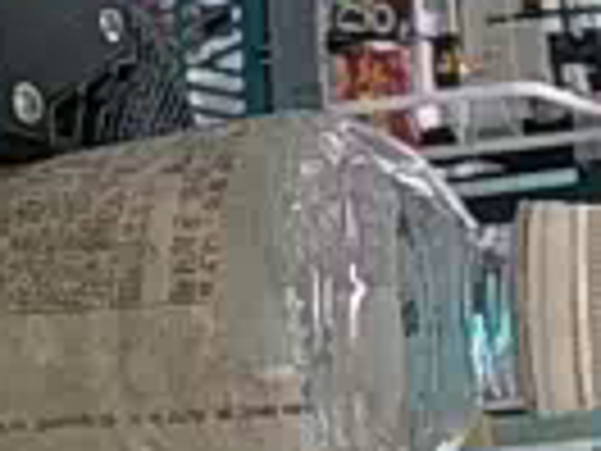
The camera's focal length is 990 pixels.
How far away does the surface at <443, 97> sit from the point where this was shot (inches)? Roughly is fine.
55

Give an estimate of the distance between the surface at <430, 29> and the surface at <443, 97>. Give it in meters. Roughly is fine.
0.16

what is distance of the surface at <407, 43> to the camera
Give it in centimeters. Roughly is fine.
171

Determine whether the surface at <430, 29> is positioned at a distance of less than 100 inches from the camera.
yes

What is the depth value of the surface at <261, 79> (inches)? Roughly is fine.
23

